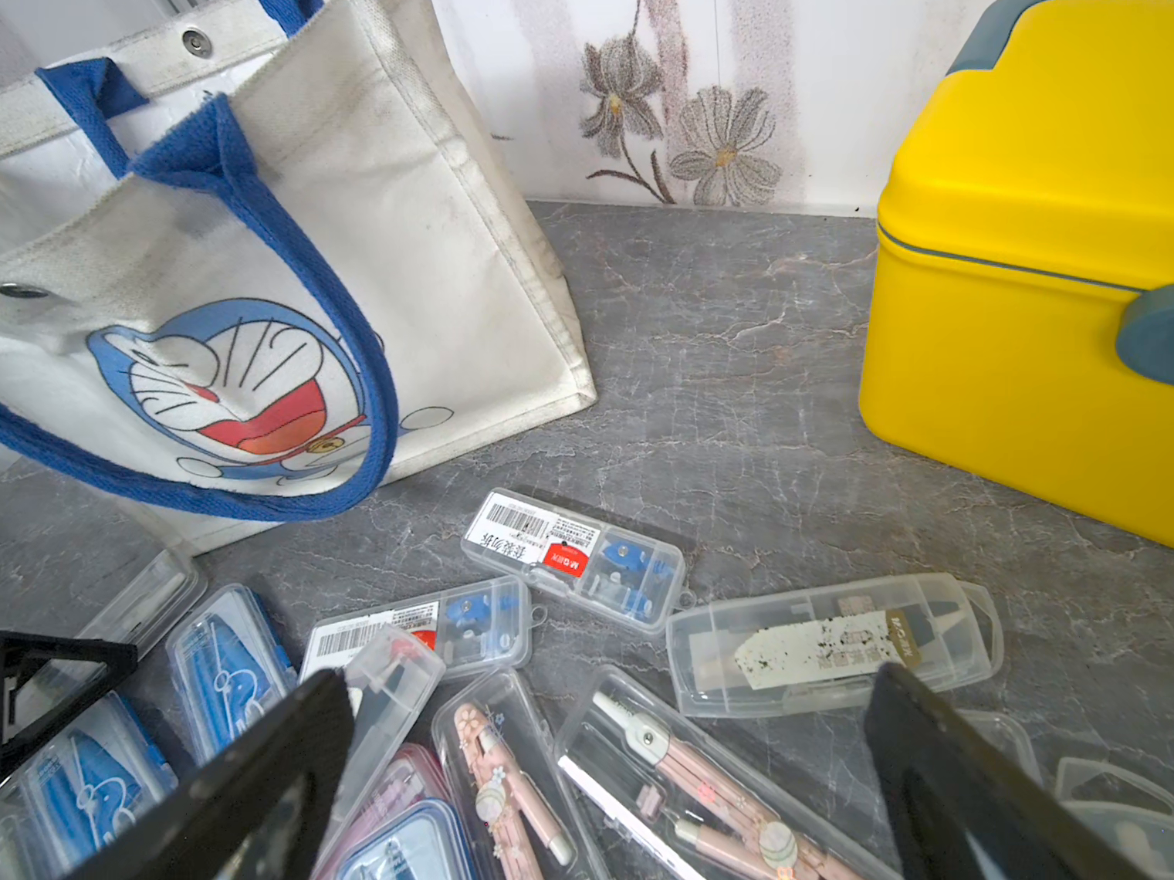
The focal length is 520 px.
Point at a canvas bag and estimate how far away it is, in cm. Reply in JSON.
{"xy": [261, 320], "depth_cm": 23.0}
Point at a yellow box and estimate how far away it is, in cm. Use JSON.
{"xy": [1105, 214], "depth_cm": 15.3}
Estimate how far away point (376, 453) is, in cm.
25.6
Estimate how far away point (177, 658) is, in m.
0.307
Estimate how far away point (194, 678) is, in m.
0.297
